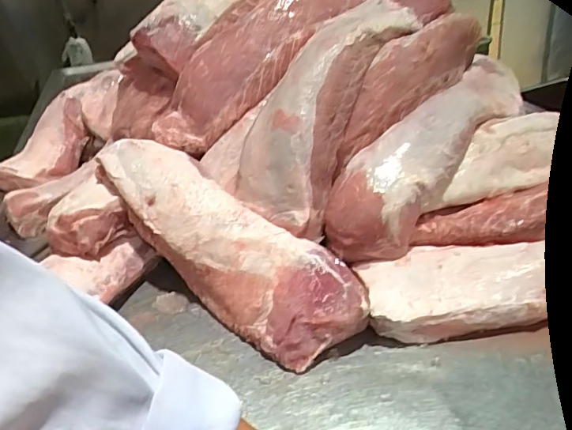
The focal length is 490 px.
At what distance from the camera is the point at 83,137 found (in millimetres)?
1068

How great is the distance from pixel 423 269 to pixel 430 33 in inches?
13.76

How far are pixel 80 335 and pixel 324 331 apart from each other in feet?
1.121

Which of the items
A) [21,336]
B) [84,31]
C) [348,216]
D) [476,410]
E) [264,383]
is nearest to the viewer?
[21,336]

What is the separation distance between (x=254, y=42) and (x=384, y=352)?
484mm

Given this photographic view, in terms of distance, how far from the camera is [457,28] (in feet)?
2.445

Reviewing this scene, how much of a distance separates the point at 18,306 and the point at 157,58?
0.662 metres

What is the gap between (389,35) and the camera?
2.345ft

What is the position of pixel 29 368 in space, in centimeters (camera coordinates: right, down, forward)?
(-12.3, 7.4, 23.7)

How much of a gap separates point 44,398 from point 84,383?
0.063ft

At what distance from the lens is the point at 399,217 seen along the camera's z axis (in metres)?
0.602

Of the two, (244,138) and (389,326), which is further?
(244,138)

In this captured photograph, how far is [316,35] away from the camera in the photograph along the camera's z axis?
752 mm

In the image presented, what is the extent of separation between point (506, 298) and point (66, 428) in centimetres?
49.1

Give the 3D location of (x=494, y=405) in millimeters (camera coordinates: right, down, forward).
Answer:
(213, 194, 501)

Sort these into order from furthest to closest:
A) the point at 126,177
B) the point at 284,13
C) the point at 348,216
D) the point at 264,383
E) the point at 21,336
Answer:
1. the point at 284,13
2. the point at 126,177
3. the point at 348,216
4. the point at 264,383
5. the point at 21,336

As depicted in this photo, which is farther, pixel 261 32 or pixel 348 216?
pixel 261 32

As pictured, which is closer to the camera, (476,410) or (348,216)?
(476,410)

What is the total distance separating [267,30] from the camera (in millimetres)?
751

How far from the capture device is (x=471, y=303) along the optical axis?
0.572 metres

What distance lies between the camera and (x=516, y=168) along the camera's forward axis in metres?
0.690

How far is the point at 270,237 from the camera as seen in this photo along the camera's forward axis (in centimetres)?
63.0

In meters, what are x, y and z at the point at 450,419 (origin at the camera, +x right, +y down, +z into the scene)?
(0.164, 0.204, 0.491)
